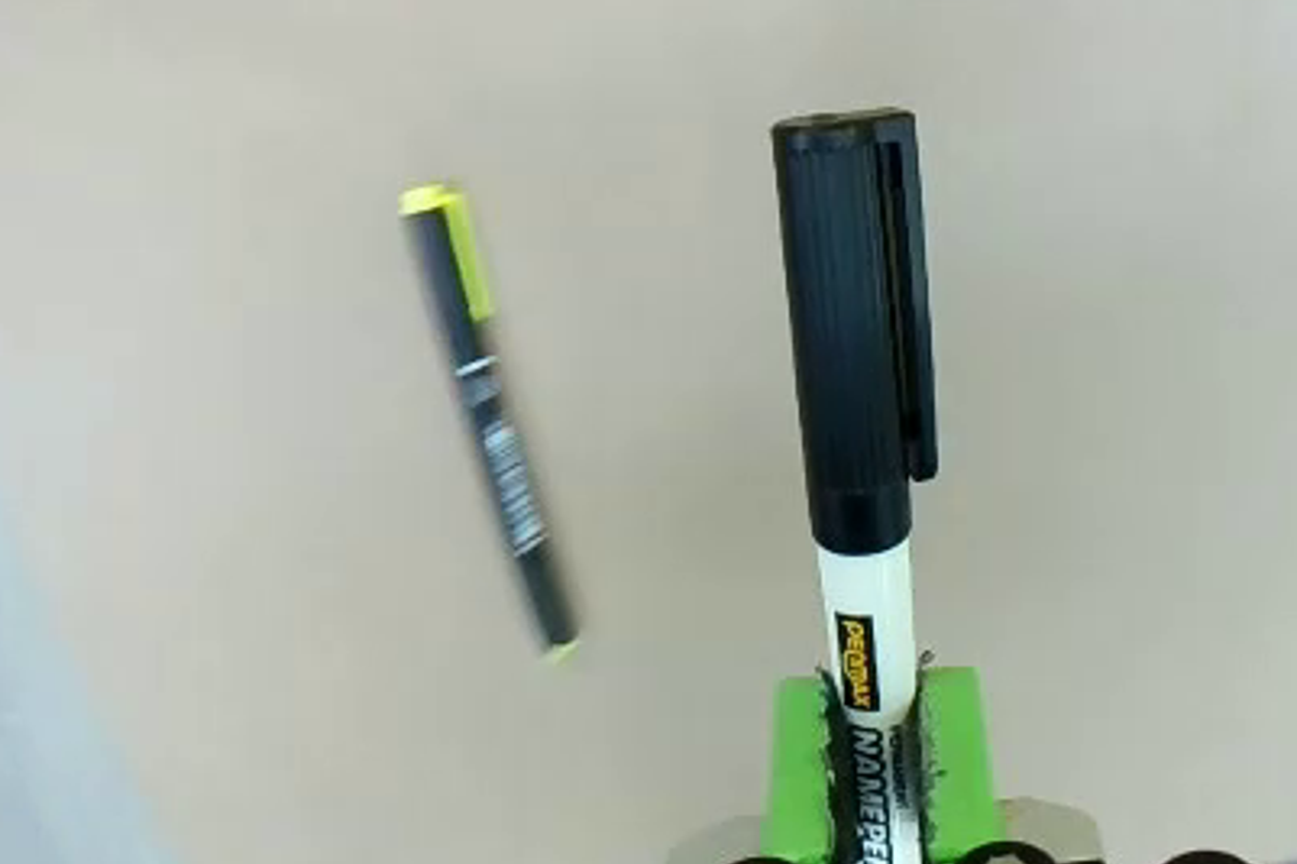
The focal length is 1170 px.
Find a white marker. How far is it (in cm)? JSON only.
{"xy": [845, 169], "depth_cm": 11.3}
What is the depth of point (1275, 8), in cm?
25.8
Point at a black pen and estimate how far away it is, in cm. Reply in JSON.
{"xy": [435, 205], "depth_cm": 29.0}
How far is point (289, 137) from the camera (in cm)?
29.3
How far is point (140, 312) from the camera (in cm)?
31.3
